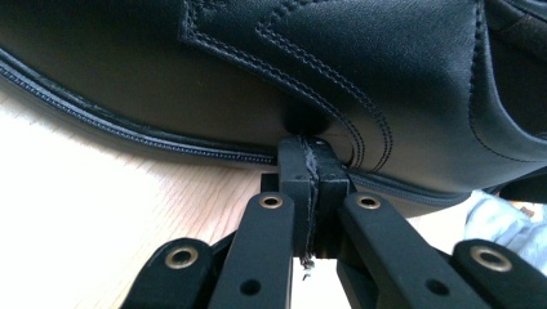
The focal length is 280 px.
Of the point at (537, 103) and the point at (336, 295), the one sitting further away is the point at (336, 295).
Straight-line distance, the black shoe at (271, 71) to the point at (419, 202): 9.6 cm.
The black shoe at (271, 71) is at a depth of 8.5 cm.
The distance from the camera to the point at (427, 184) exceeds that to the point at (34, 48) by 3.4 cm.
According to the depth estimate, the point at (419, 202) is 13.0 cm from the camera.
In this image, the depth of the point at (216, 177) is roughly 12.2 cm.
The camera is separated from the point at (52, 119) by 10.1 cm.
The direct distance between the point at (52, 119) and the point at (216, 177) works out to 6.4 cm.
